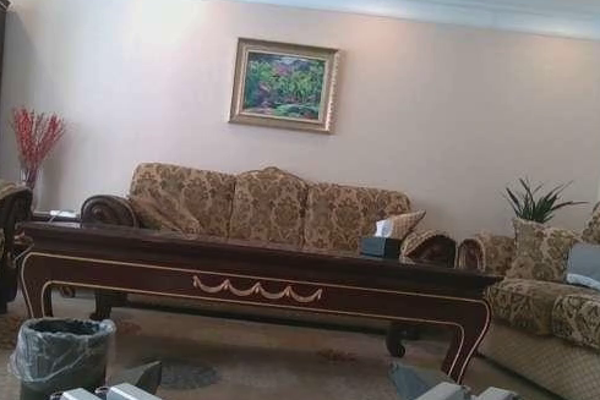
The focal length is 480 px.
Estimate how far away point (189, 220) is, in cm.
299.0
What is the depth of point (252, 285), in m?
1.649
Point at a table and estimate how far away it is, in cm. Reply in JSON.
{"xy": [236, 267], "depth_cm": 163.9}
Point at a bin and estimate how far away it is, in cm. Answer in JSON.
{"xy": [59, 361], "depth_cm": 115.9}
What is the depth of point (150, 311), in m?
2.815
